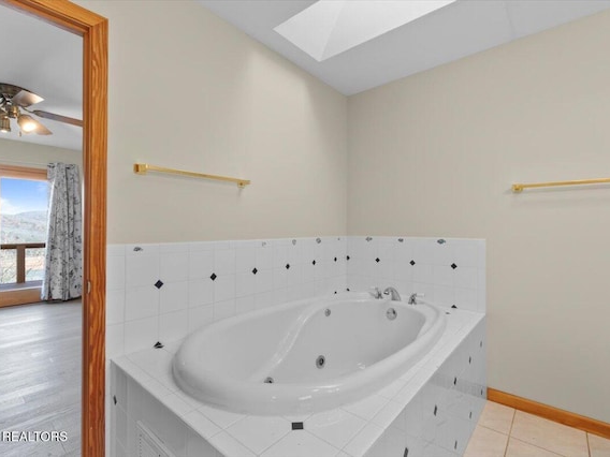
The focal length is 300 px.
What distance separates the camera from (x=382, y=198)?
2473 mm

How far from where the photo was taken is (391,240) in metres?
2.41

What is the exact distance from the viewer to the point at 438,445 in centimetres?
116

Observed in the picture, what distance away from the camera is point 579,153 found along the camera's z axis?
5.41 feet

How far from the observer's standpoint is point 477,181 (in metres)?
2.00

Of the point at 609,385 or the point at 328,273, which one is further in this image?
the point at 328,273

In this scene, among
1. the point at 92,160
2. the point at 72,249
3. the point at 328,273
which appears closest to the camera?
the point at 92,160

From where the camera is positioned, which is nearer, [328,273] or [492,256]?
[492,256]

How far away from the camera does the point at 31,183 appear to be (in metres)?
4.77

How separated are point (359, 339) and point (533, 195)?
4.80ft

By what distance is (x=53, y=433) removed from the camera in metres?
1.72

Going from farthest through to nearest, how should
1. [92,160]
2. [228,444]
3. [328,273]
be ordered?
[328,273] → [92,160] → [228,444]

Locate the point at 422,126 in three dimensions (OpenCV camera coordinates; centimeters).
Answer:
(91, -79, 225)

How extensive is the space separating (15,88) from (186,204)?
2514 millimetres

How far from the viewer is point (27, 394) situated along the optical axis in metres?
2.11

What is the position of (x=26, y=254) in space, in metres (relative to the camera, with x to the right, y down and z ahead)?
(-4.35, 0.41, 4.76)

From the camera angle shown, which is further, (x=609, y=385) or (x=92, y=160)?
(x=609, y=385)

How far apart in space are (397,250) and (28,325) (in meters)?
4.32

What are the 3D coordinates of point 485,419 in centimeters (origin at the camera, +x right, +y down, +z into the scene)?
(109, 115, 174)

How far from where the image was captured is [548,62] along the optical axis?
174 cm

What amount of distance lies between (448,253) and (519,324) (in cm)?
60

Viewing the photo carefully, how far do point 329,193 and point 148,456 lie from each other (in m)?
2.00

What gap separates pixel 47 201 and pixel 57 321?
214cm
